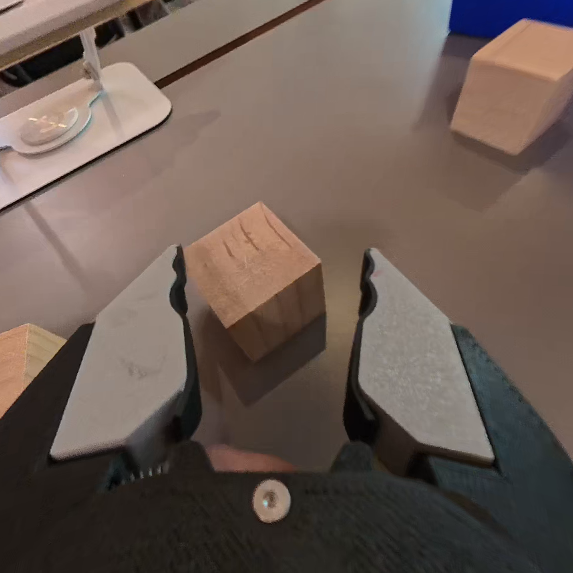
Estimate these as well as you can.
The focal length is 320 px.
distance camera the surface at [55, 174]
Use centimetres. about 28.2 cm
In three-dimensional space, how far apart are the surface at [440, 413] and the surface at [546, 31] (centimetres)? about 25.6 cm
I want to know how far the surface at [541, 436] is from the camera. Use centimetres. about 6.6 cm
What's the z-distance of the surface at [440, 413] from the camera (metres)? about 0.069 m
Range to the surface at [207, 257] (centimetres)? about 15.1 cm
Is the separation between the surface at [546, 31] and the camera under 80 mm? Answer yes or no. no
